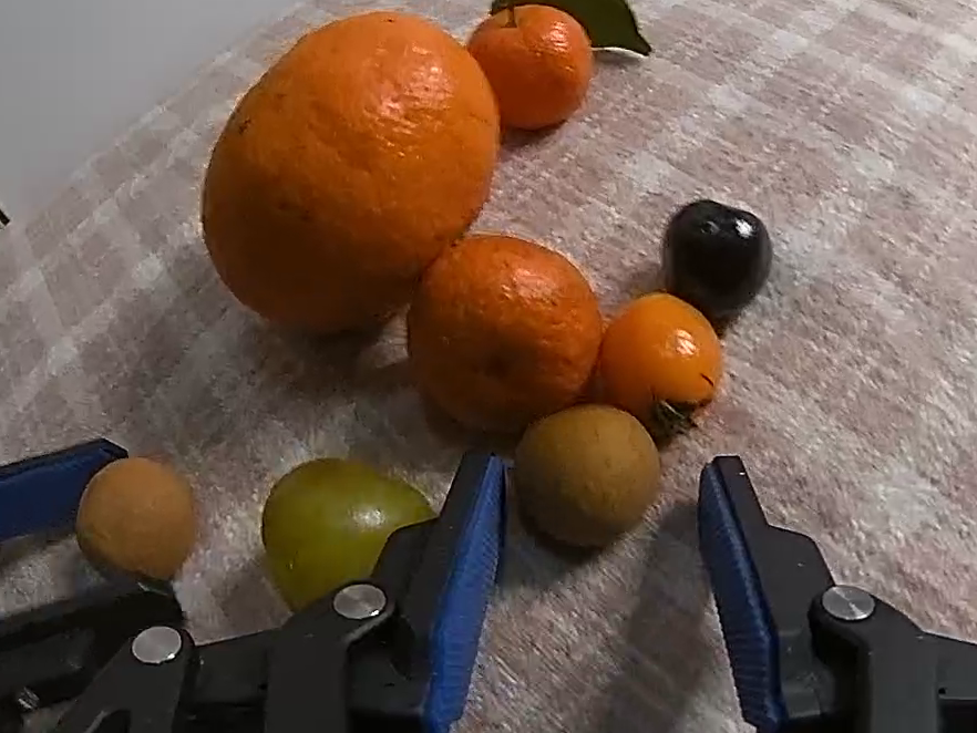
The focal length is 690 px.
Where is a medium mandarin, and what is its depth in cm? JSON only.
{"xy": [502, 331], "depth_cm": 12.0}
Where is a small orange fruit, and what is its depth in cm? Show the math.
Pixel: (658, 361)
Opposite edges: (603, 335), (716, 394)
Apparent size = √((716 − 603)² + (394 − 335)²) = 127 px
True size ≈ 2.4 cm
Distance from the camera = focal length × true size ÷ apparent size = 690 × 2.4 ÷ 127 = 13.0 cm
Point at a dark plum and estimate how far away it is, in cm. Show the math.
Pixel: (718, 256)
Opposite edges: (669, 219), (759, 291)
Apparent size = √((759 − 669)² + (291 − 219)²) = 115 px
True size ≈ 2.5 cm
Distance from the camera = focal length × true size ÷ apparent size = 690 × 2.5 ÷ 115 = 15.0 cm
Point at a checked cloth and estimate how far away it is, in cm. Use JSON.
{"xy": [976, 289], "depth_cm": 14.5}
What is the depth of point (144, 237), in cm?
18.8
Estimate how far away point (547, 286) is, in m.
0.124
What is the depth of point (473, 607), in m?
0.088
